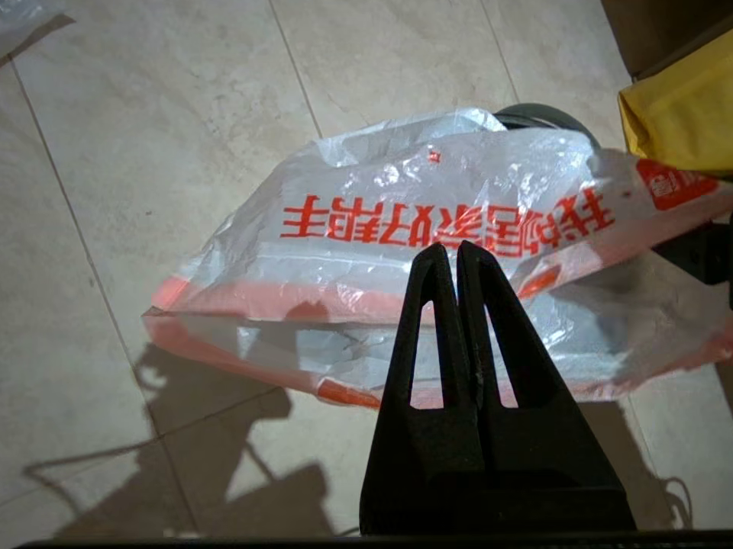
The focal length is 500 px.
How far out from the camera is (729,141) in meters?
0.593

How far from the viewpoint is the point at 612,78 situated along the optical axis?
0.761m

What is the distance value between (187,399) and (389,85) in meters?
0.486

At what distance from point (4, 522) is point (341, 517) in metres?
0.361

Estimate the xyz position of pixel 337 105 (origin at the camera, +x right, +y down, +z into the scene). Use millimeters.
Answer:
(-39, -228, 675)

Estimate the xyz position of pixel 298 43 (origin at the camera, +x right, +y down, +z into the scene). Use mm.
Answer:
(-89, -308, 673)

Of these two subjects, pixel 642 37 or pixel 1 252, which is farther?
pixel 642 37

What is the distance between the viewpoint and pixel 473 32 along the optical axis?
28.54 inches

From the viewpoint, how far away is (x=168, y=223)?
619 millimetres

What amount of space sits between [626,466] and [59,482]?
74.2 cm

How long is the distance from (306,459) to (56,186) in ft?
1.426

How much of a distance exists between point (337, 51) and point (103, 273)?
1.347 feet

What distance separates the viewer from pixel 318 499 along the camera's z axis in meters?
0.620

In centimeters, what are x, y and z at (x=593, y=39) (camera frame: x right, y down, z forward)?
(35.9, -37.3, 76.0)

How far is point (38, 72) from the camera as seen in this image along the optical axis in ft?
1.990

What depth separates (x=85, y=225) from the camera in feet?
1.972

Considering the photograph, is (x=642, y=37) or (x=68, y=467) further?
(x=642, y=37)

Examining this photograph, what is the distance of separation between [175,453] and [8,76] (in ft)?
1.546

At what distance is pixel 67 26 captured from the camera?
618mm

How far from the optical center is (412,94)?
0.698 metres

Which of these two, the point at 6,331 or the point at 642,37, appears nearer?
the point at 6,331
